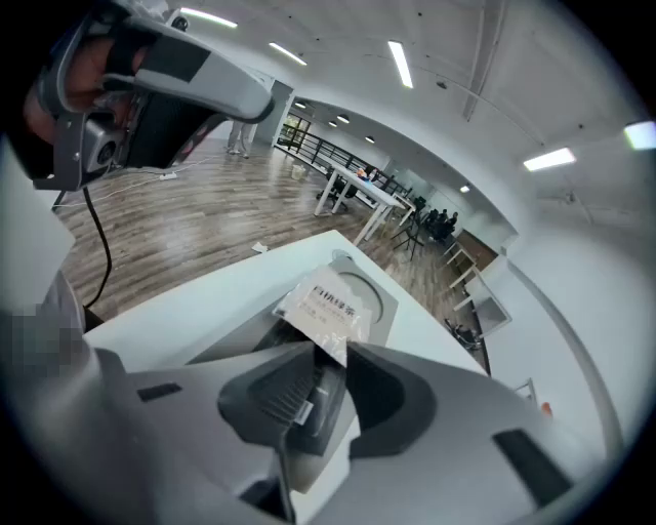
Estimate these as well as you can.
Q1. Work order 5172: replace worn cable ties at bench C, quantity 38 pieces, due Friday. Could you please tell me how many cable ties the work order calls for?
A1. The work order calls for 38 pieces.

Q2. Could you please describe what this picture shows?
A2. A gripper holds a small pale packet with dark printed characters over a white table in a large room with a wood-look floor.

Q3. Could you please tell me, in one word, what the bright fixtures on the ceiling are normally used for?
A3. Lighting

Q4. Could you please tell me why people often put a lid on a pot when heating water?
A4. A lid keeps heat in, so the water boils faster.

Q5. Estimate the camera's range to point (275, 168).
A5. 291.5 cm

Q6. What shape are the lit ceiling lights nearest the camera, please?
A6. Long and rectangular

